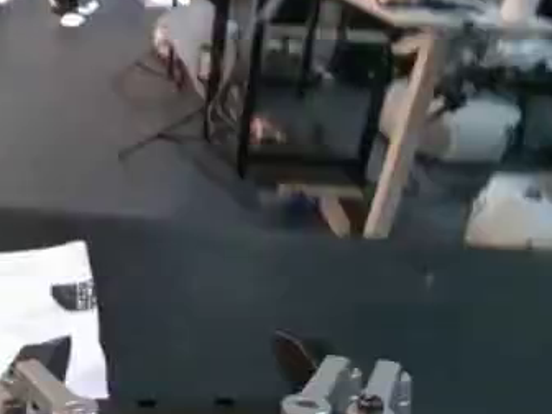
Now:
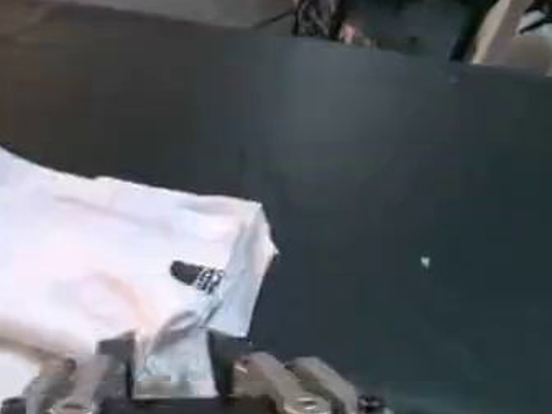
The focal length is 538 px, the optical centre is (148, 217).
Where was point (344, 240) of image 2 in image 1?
out of view
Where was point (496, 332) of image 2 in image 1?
out of view
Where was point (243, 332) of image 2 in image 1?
out of view
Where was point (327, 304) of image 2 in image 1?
out of view
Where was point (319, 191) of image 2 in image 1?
out of view
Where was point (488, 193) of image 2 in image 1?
out of view
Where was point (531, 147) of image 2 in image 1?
out of view
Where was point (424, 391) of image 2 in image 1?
out of view
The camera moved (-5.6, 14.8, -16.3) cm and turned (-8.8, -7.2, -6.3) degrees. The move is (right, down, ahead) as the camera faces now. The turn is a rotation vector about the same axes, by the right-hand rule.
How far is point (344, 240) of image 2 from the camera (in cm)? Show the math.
Match in image 1: out of view, so can't triangulate
Depth by eye ≈ 33.0 cm
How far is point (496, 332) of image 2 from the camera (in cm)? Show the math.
Match in image 1: out of view, so can't triangulate
Depth by eye ≈ 28.2 cm
